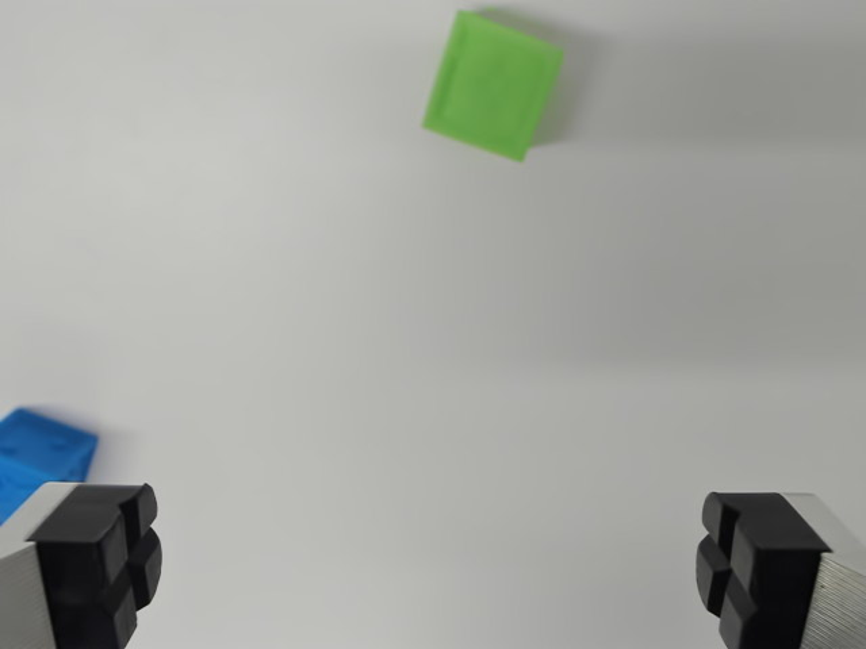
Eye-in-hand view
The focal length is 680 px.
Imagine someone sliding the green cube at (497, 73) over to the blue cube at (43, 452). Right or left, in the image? Left.
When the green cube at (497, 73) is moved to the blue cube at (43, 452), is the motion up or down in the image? Down.
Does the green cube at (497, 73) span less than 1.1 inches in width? No.
